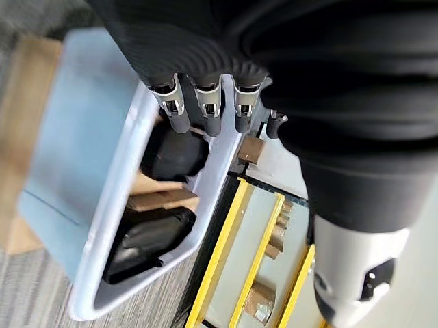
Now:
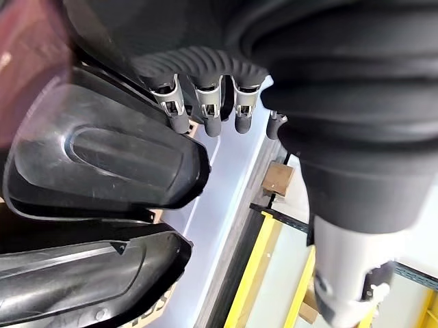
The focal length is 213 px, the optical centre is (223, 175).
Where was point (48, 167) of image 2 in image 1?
hidden
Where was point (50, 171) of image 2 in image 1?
hidden
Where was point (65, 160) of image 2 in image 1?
hidden
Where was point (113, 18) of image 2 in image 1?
on the gripper
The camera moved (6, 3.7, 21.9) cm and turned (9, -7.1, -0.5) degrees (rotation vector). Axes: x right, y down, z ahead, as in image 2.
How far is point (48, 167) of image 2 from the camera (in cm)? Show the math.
Match in image 1: hidden, so can't triangulate
Depth by eye ~ 25.7 cm
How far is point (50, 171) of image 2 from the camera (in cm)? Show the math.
Match in image 1: hidden, so can't triangulate
Depth by eye ~ 26.0 cm
